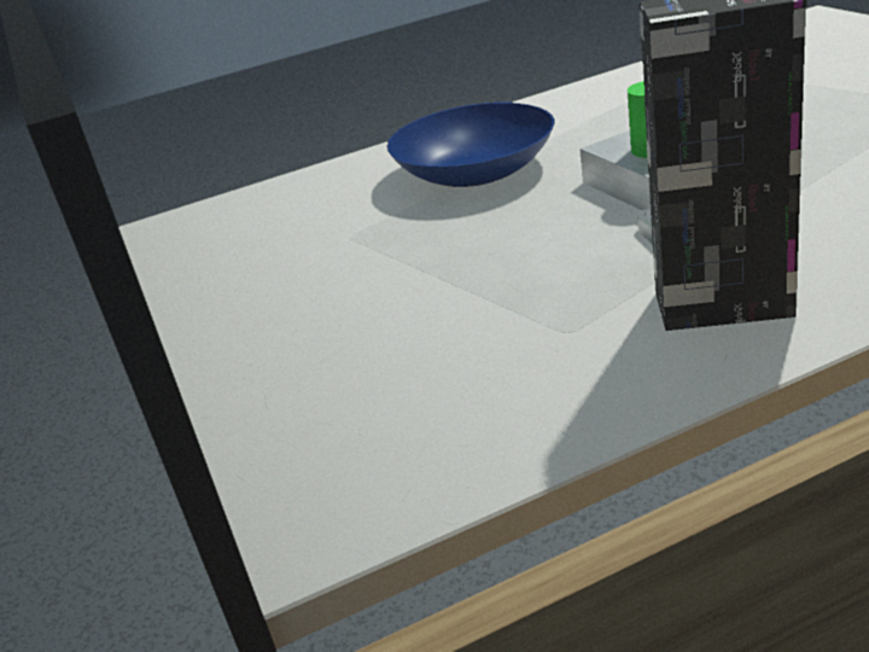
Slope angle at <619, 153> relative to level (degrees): 0
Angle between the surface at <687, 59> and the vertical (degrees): 0
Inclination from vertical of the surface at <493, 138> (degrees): 54
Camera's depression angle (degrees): 31
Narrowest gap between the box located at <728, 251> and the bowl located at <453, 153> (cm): 26.0
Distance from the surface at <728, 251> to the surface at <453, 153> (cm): 48.6
